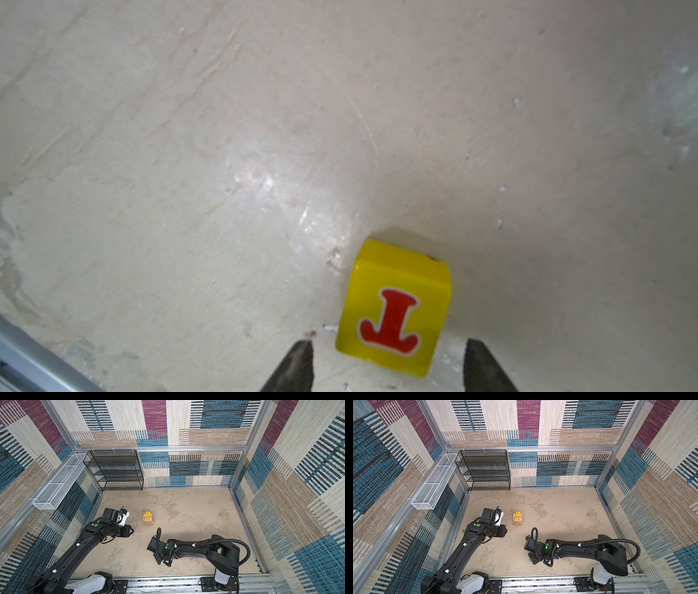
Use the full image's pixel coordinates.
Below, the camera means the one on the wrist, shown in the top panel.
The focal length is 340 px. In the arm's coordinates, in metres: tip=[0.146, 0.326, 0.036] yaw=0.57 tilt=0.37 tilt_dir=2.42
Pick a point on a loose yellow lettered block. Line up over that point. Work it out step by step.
Loose yellow lettered block: at (395, 309)
Going straight down, the gripper lands at: (387, 353)
Gap right in the image ≈ 0.002 m
Gap up in the image ≈ 0.013 m
Image right, in the arm's axes = (cos(yaw), sin(yaw)) = (cos(0.57), sin(0.57)) = (0.842, 0.540)
Image up, in the arm's axes = (-sin(yaw), cos(yaw)) = (-0.540, 0.842)
Move = gap right × image right + gap up × image up = 0.002 × (0.842, 0.540) + 0.013 × (-0.540, 0.842) = (-0.005, 0.012) m
Goal = tip + move = (0.146, 0.326) + (-0.005, 0.012) = (0.141, 0.338) m
Distance to move = √((-0.005)² + 0.012²) = 0.013 m
Already lined up (within 0.02 m)? 0.013 < 0.02, so yes
